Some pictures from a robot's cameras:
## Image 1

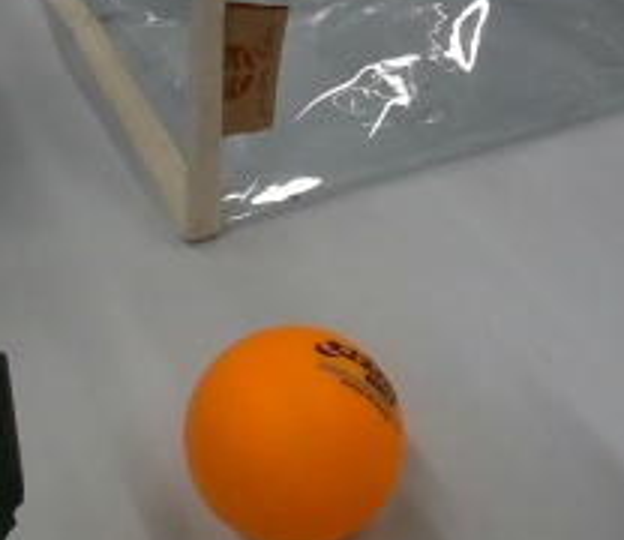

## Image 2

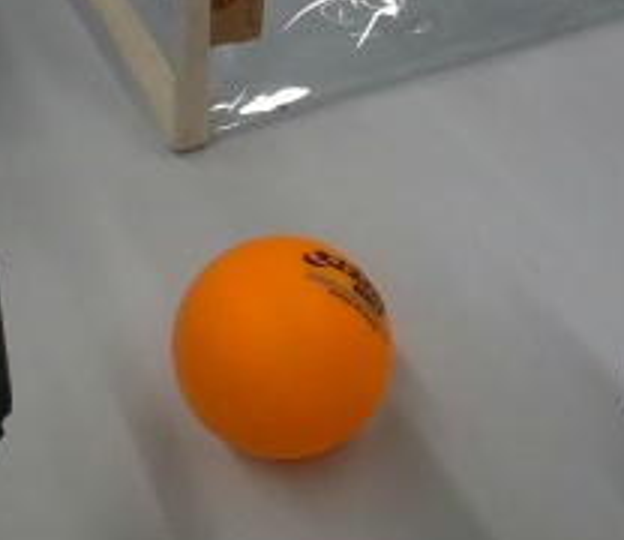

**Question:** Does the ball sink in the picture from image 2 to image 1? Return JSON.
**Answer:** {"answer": "yes"}

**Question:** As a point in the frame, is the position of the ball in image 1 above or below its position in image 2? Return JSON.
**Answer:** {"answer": "below"}

